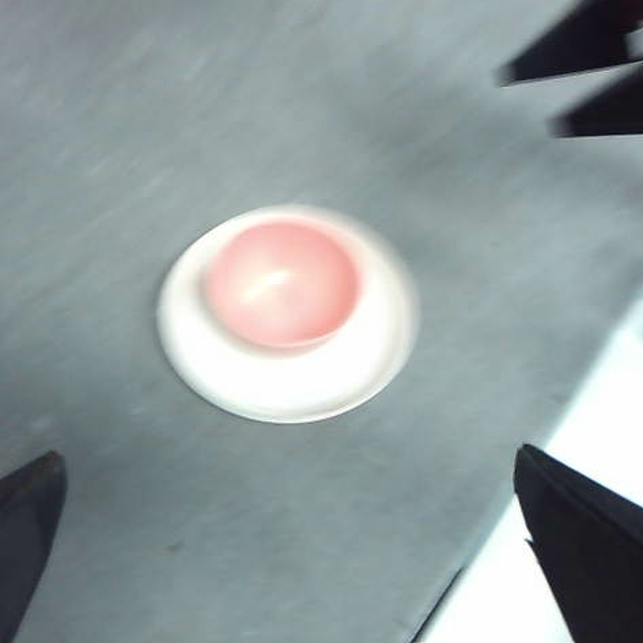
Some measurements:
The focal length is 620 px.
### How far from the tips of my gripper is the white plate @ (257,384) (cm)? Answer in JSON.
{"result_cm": 35.9}

